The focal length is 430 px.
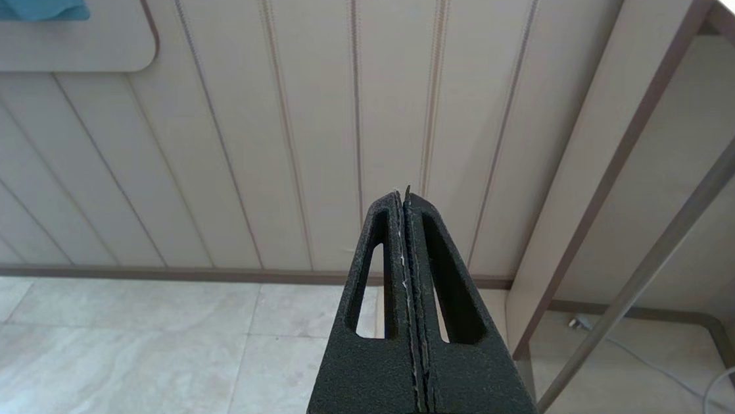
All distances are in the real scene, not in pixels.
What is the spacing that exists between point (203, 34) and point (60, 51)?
8.75 inches

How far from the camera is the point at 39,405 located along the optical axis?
2.842 ft

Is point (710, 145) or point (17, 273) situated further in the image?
point (17, 273)

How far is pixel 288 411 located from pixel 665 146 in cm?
80.6

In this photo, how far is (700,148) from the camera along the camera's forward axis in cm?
66.3

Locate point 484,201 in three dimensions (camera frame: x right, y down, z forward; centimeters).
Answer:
(22.1, -1.1, 82.6)

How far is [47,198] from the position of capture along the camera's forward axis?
87.9 cm

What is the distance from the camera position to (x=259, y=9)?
0.59m

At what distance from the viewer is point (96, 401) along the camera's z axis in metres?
0.87

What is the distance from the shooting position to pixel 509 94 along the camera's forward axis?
2.185 feet

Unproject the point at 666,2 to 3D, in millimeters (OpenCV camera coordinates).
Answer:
(298, -203, 440)

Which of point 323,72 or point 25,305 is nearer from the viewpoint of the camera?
point 323,72

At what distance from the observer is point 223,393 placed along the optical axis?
85.8 centimetres

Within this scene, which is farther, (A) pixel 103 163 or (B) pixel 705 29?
(A) pixel 103 163

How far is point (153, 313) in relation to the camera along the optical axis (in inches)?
39.04

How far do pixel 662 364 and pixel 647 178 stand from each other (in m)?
0.45

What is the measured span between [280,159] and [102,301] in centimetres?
62.9

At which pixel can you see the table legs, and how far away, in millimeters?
(659,257), 464 millimeters
